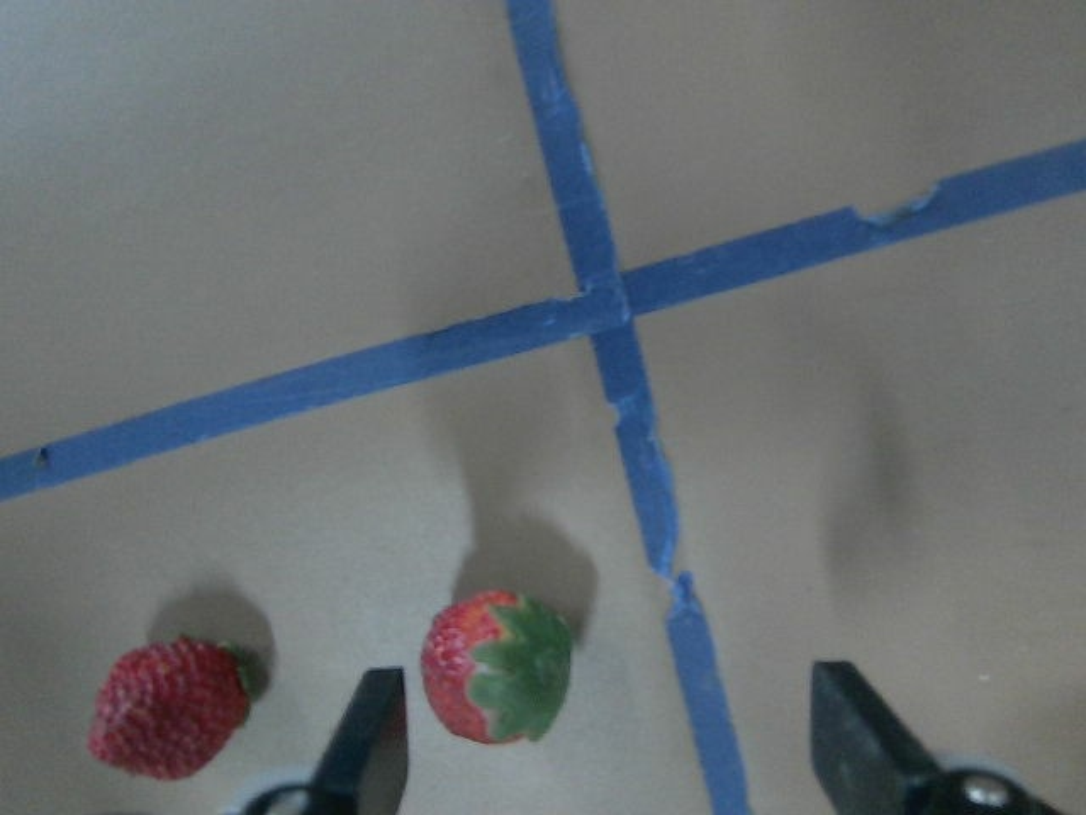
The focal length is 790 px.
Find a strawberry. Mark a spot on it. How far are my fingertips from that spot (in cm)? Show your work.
Where the fingertips would meet: pixel (605, 693), depth: about 16.0 cm
Strawberry: pixel (496, 649), depth: about 16.1 cm
Forward = object depth - fingertip depth = 16.1 - 16.0 = 0.1 cm
Right of the fingertips: about -2.2 cm
Down from the fingertips: about -0.9 cm
Distance = sqrt(forward^2 + right^2 + down^2) = sqrt(0.1^2 + (-2.2)^2 + (-0.9)^2) = 2.4 cm
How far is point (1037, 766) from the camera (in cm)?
18.0
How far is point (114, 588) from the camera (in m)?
0.192
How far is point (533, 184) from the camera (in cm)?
16.7
